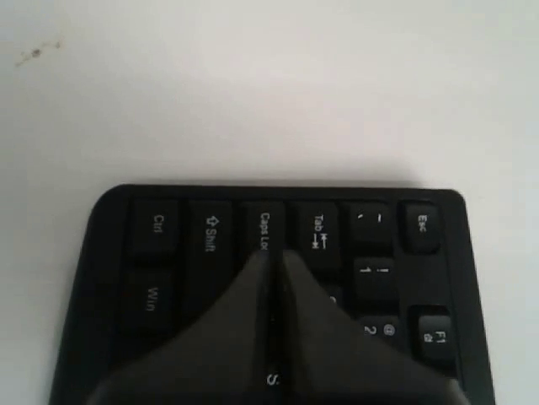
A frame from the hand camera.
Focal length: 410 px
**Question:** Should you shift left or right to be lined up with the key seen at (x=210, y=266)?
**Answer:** left

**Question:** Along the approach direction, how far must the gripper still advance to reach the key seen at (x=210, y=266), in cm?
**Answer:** 2 cm

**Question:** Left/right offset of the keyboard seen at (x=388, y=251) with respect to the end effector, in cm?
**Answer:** right: 4 cm

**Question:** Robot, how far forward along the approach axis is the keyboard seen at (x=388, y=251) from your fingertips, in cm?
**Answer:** 3 cm

